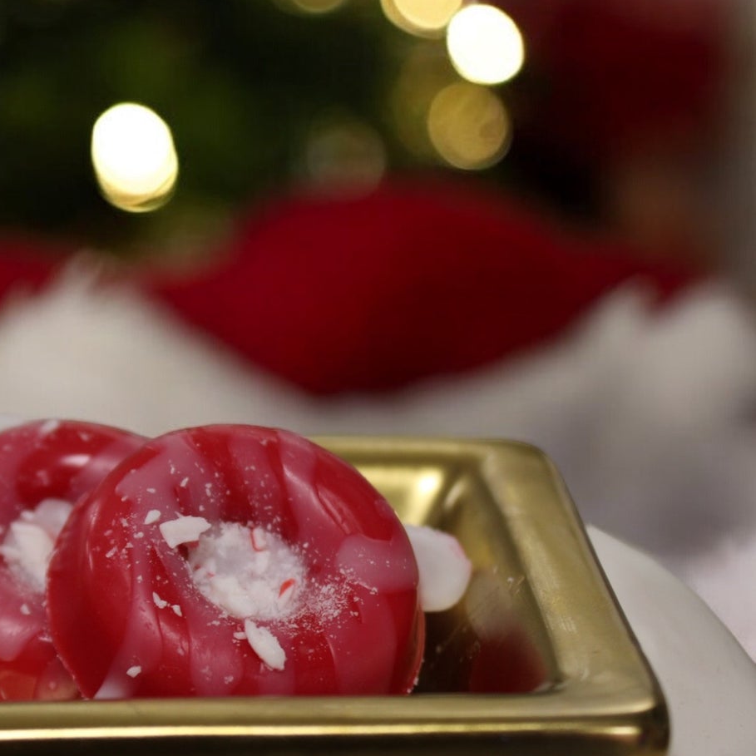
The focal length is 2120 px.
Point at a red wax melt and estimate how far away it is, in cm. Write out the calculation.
Position in the image: (234, 573)
Endpoints: (51, 566), (415, 580)
Size in the image = √((415 − 51)² + (580 − 566)²) = 364 px
Physical size ≈ 3.6 cm
Depth = focal length × physical size ÷ size in the image = 2120 × 3.6 ÷ 364 = 21.0 cm
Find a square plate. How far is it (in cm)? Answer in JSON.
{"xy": [456, 726], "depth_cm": 19.2}
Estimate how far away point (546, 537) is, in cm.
22.7
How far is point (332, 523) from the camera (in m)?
0.21
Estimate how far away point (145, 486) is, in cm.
21.1
